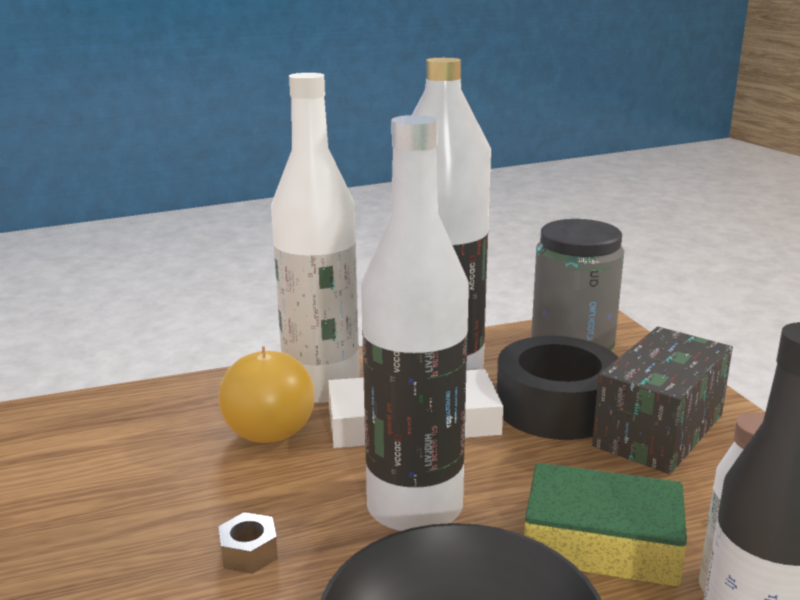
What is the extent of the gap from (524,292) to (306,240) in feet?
6.954

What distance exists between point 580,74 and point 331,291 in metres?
3.845

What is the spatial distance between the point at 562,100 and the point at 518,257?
153.1cm

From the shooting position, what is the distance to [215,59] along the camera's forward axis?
3549mm

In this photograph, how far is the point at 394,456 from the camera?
62.4cm

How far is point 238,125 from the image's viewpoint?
3686 millimetres

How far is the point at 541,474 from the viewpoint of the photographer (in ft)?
2.112

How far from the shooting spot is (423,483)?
0.630m

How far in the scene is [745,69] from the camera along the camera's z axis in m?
4.721

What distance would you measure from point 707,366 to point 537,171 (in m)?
3.611

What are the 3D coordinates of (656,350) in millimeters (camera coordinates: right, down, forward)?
(227, 45, 763)

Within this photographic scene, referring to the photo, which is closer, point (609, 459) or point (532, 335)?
point (609, 459)

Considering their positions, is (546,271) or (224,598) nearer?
(224,598)

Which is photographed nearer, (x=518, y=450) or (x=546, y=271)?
(x=518, y=450)

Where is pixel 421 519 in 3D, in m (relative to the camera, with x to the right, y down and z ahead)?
(0.016, 0.163, 0.642)

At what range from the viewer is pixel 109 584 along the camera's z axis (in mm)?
597

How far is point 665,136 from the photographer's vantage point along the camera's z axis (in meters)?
4.709
